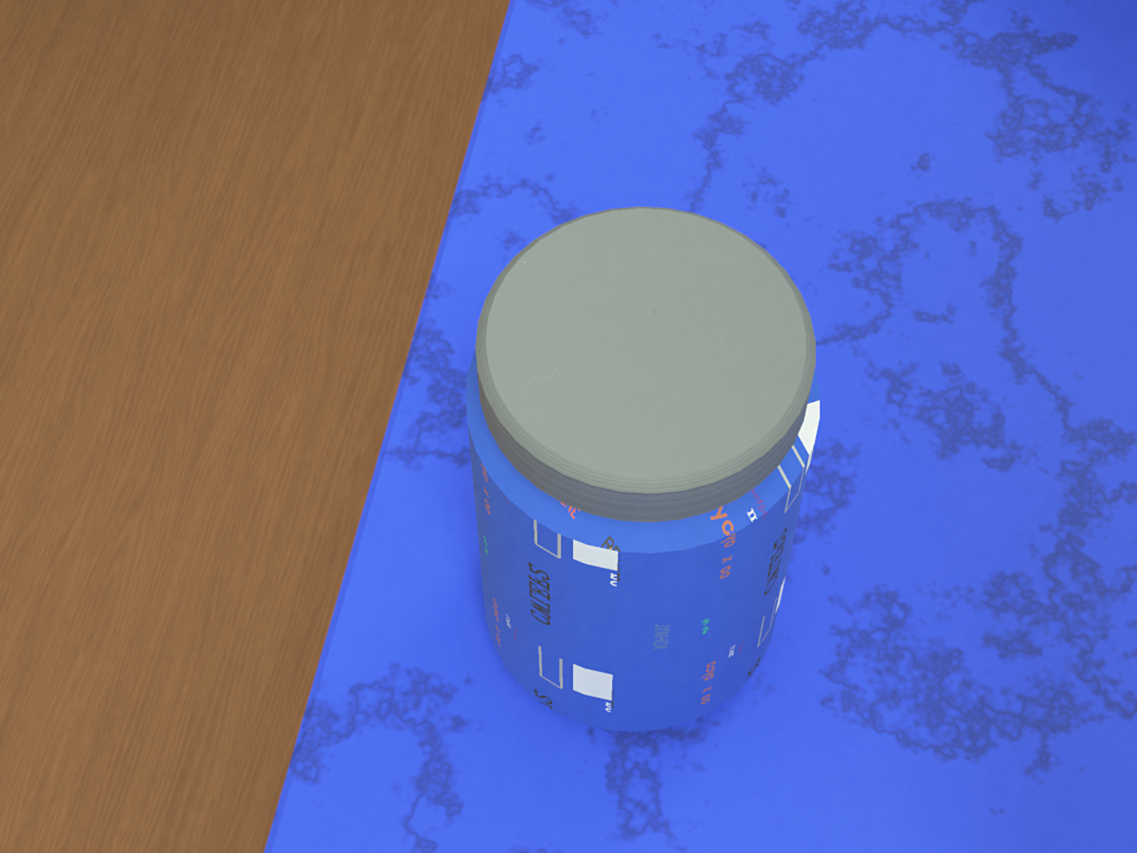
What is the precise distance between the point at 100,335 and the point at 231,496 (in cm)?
19.6

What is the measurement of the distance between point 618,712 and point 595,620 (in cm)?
4.6

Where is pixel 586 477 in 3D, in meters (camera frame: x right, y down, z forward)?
(0.003, 0.009, 0.340)

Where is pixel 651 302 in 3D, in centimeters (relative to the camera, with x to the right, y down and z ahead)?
(1.5, -2.3, 35.7)

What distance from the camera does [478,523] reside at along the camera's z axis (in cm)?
40.0

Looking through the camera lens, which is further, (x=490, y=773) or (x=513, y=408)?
(x=490, y=773)

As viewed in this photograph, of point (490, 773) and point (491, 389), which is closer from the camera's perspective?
point (491, 389)

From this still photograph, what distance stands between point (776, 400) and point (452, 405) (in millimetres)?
149

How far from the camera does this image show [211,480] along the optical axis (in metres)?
1.548

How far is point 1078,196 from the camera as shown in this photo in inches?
20.16

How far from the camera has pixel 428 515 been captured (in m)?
0.465

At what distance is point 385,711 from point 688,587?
0.101 meters

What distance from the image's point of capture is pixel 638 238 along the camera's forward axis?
365 mm

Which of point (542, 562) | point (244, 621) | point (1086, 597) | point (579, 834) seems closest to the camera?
point (542, 562)

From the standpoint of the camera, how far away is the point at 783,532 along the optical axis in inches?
14.88

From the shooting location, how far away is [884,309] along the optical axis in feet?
1.621

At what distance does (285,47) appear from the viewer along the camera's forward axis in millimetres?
1777

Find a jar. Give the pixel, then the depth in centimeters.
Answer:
(639, 462), 34.0 centimeters
